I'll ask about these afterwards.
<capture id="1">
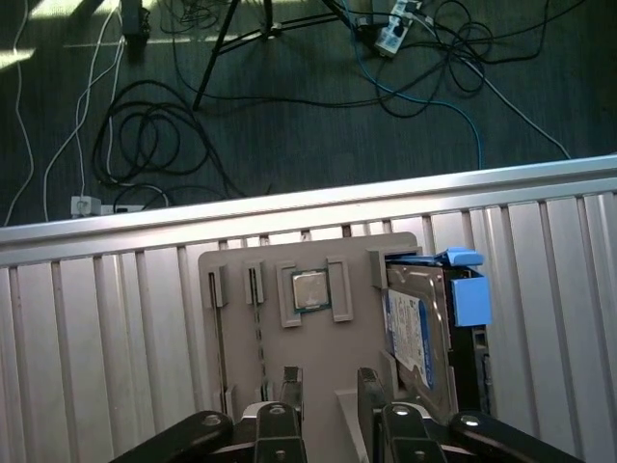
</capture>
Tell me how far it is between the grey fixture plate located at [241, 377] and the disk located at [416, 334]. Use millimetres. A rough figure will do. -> roughly 174 millimeters
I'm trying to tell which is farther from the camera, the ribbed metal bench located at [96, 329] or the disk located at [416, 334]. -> the ribbed metal bench
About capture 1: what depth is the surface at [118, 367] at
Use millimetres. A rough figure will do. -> roughly 354 millimeters
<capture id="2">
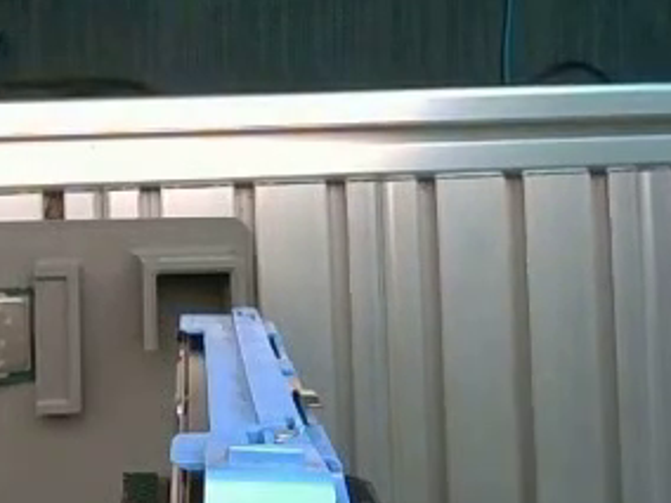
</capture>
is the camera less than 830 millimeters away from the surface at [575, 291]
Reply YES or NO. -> YES
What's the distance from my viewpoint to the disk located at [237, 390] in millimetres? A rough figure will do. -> roughly 180 millimeters
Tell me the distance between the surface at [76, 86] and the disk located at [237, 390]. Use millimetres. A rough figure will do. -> roughly 1078 millimeters
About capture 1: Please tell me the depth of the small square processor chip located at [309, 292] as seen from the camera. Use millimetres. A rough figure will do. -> roughly 349 millimeters
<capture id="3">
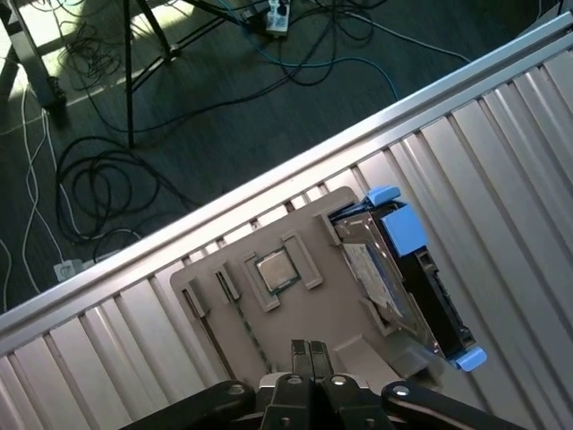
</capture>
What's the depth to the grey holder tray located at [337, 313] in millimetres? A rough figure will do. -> roughly 356 millimeters
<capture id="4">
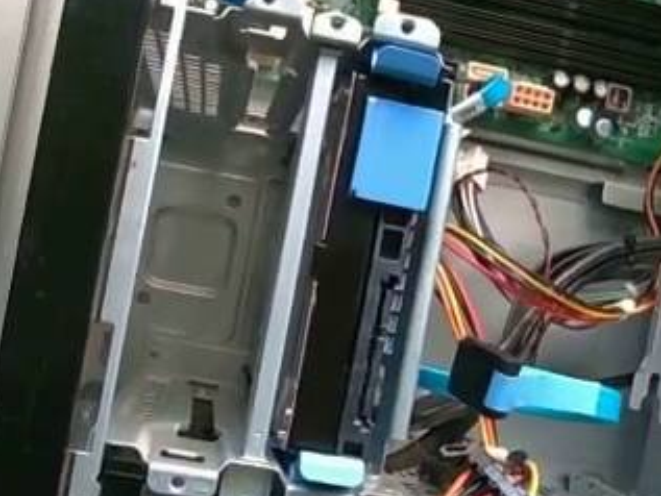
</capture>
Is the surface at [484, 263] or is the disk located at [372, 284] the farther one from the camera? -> the surface at [484, 263]
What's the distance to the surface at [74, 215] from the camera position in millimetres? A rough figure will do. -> roughly 185 millimeters
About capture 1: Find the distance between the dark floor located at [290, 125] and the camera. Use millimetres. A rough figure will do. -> roughly 1222 millimeters
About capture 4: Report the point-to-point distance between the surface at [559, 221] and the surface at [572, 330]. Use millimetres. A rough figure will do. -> roughly 53 millimeters
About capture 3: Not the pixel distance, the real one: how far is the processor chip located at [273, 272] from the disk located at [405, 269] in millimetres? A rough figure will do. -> roughly 161 millimeters
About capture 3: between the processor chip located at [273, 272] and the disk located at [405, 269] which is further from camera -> the processor chip
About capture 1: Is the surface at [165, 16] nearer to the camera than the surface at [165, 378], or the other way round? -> the surface at [165, 378]
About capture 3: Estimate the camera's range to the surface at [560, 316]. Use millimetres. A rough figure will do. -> roughly 372 millimeters
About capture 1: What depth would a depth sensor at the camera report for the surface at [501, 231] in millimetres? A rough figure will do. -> roughly 376 millimeters
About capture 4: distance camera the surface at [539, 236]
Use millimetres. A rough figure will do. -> roughly 381 millimeters
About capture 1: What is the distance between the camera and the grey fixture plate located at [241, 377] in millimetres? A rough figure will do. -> roughly 351 millimeters
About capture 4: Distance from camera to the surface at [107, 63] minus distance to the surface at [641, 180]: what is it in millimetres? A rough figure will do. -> roughly -198 millimeters
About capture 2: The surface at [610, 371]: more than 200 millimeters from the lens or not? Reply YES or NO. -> YES
